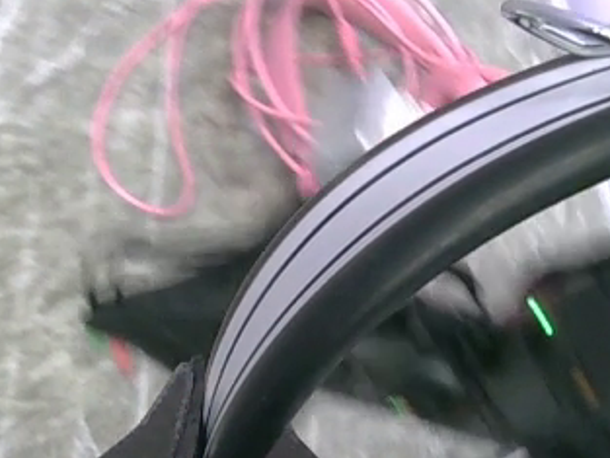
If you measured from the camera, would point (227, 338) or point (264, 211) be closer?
point (227, 338)
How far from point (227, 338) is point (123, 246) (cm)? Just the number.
37.1
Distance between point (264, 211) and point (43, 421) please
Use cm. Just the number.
20.0
